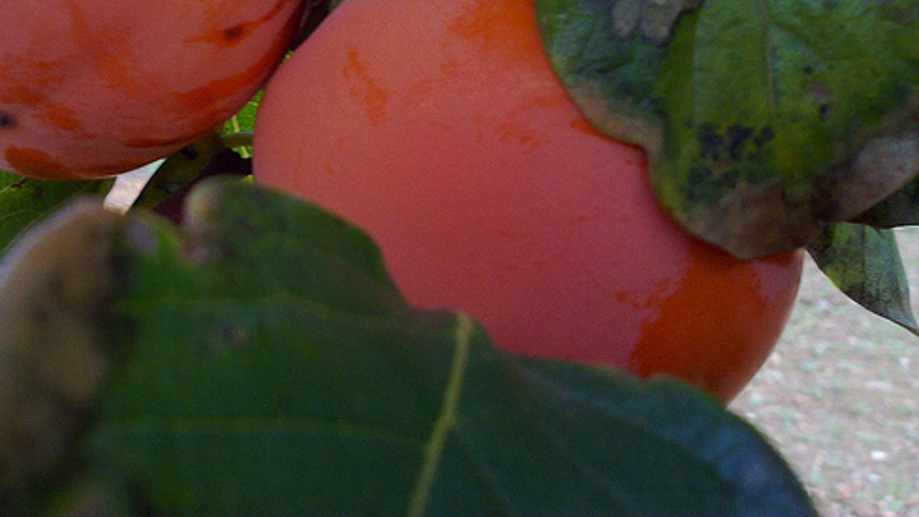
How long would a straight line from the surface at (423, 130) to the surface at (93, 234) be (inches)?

Around 2.2in

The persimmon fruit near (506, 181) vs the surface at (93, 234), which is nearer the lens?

The surface at (93, 234)

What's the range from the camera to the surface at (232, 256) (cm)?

Around 16.7cm

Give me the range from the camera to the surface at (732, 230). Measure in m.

Around 0.197m

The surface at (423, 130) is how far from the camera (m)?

Around 0.201m

